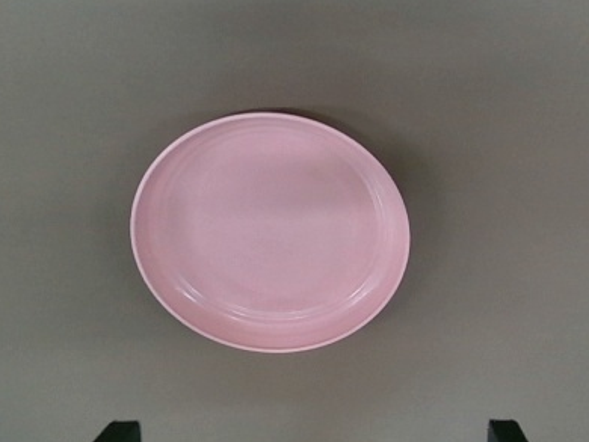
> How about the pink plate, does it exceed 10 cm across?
Yep.
